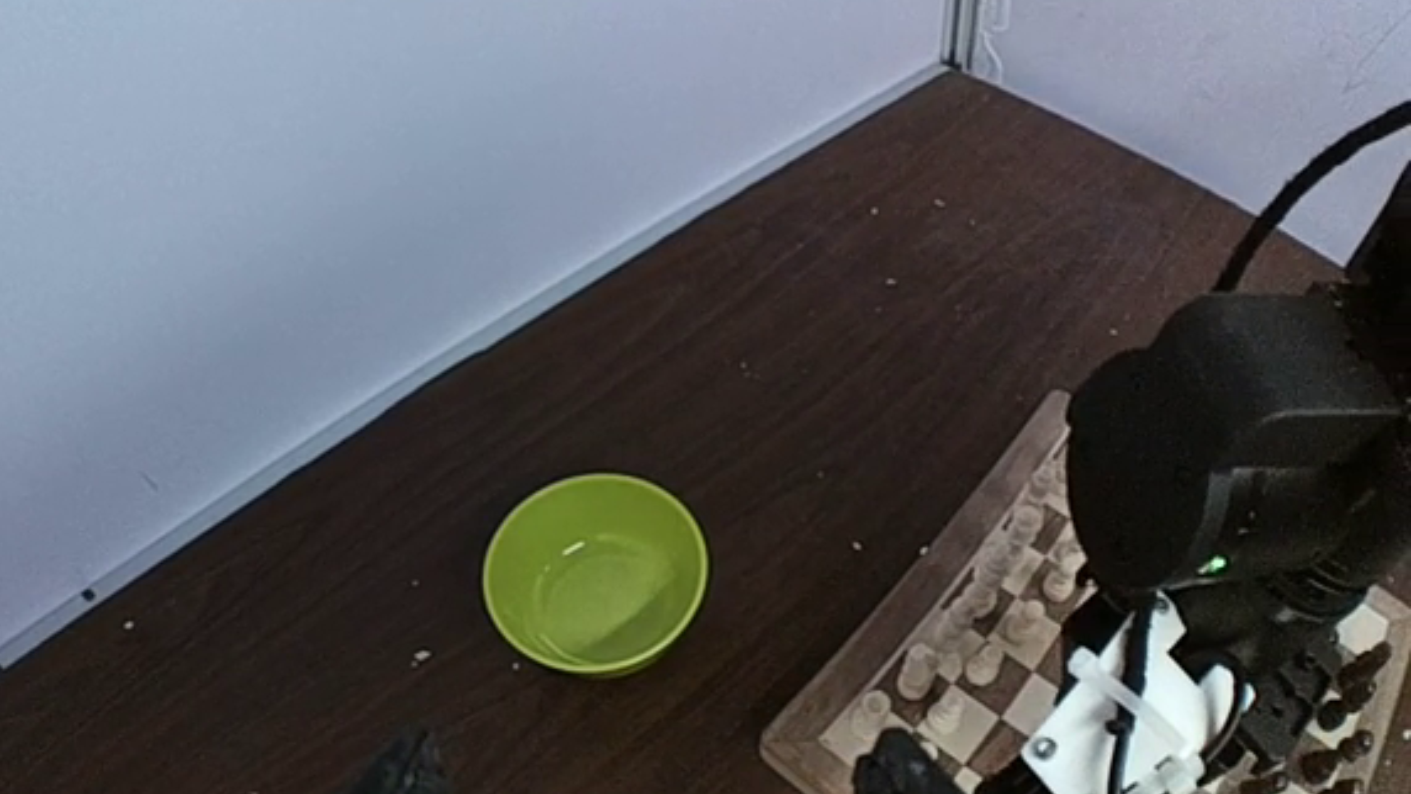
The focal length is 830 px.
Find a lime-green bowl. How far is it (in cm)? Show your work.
Location: (598, 563)
Edges: (538, 660), (654, 485)
Size in the image = sqrt((654 - 538)^2 + (660 - 485)^2) = 210 px
Real size: about 11.0 cm
Distance from the camera = focal length * real size / size in the image = 830 * 11.0 / 210 = 43.5 cm
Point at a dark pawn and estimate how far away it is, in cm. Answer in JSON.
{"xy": [1254, 792], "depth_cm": 28.8}
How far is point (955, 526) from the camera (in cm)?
42.5
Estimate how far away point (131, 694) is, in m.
0.418
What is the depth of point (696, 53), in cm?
62.4
